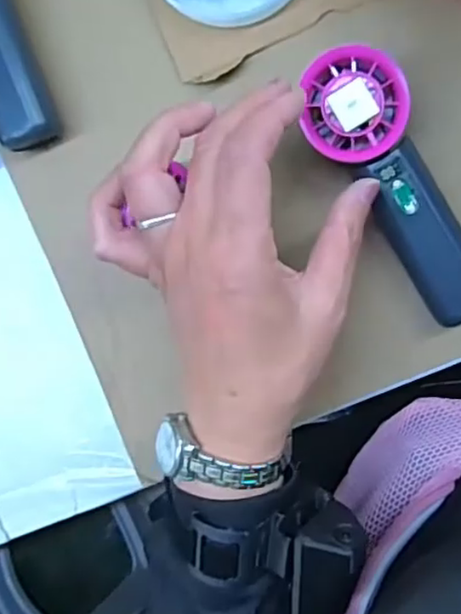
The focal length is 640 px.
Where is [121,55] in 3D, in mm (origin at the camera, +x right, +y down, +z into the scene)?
(-67, -159, 406)

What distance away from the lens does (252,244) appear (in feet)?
0.857

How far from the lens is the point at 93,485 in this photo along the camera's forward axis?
42.8 cm

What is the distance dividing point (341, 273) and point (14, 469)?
10.68 inches

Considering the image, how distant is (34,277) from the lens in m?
0.419

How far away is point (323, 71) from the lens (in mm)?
316

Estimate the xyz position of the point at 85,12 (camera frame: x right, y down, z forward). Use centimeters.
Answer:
(-8.9, -18.6, 40.6)

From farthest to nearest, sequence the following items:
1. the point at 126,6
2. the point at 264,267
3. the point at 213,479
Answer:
the point at 126,6
the point at 213,479
the point at 264,267

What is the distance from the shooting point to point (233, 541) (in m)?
0.300

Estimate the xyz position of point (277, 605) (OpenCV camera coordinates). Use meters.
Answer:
(0.026, 0.150, 0.328)

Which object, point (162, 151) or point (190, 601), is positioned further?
point (190, 601)

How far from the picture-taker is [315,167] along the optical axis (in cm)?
36.8

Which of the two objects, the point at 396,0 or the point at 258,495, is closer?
the point at 258,495

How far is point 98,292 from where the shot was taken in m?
0.413

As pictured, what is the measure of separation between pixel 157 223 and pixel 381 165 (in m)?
0.122

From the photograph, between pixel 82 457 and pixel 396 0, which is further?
pixel 82 457

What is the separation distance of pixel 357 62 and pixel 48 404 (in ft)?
0.920

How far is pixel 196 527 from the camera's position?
1.013ft

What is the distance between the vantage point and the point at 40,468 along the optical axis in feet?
1.424

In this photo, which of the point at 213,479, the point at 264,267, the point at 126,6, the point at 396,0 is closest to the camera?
the point at 264,267

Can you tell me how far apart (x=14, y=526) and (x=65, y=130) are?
259 mm

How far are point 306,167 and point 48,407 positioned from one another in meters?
0.223
